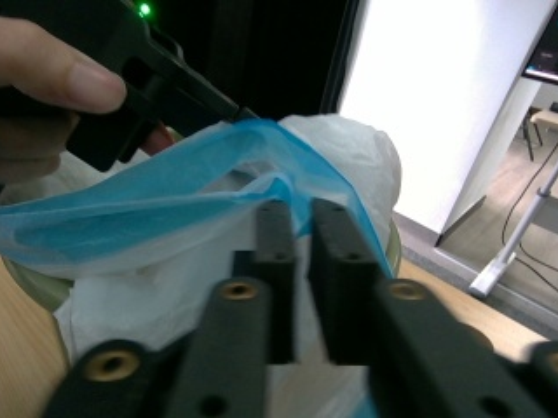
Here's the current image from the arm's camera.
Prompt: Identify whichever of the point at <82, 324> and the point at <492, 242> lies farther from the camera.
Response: the point at <492, 242>

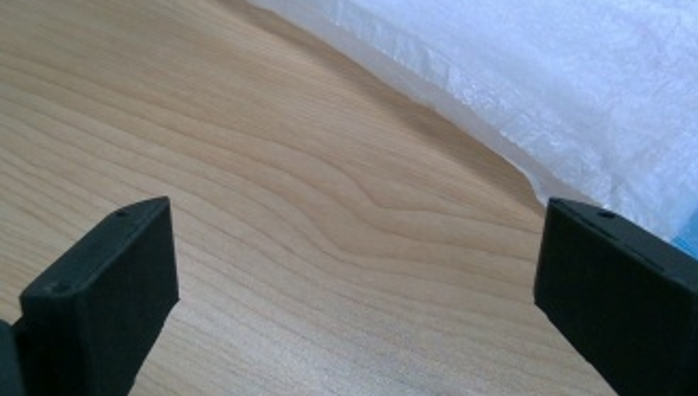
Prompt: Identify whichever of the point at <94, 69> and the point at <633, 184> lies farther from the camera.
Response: the point at <94, 69>

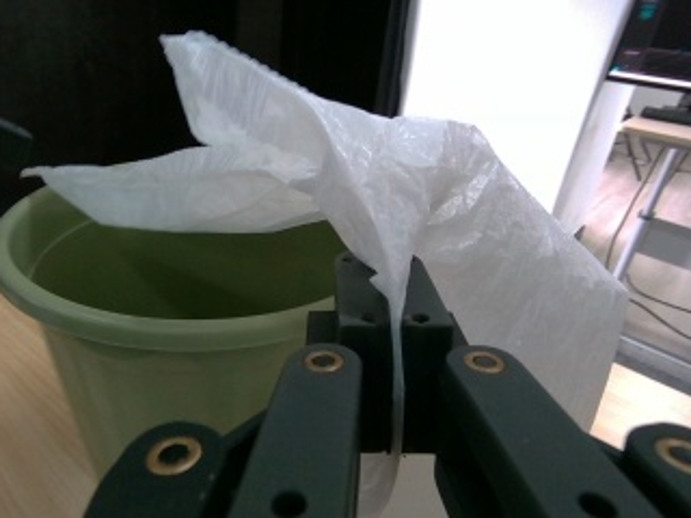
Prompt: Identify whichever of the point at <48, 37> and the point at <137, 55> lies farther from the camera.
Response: the point at <137, 55>

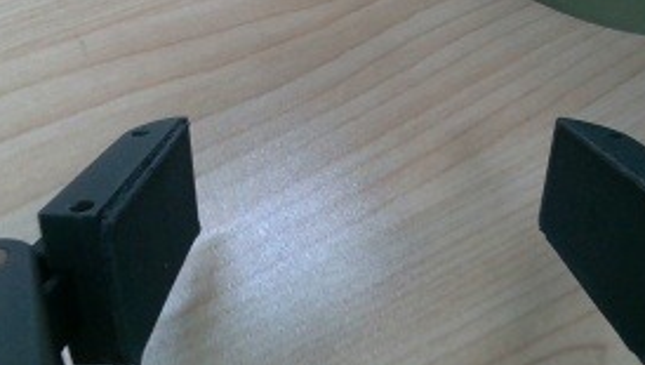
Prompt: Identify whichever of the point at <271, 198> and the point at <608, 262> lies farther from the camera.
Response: the point at <271, 198>

